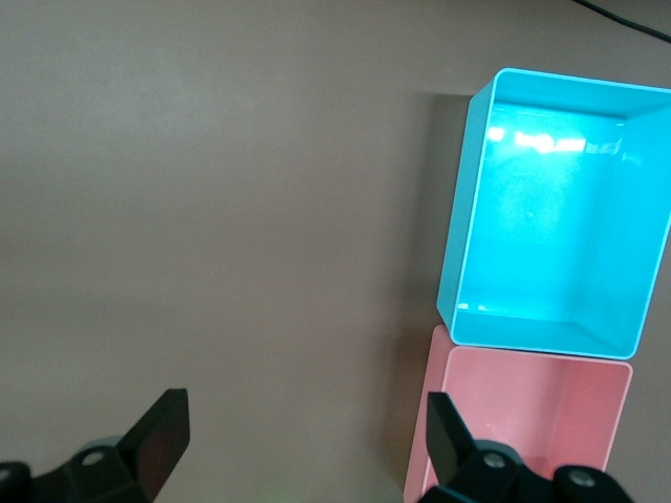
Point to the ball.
No ball in this image.
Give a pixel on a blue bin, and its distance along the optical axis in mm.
(x=556, y=242), 583 mm
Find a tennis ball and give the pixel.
Not found.
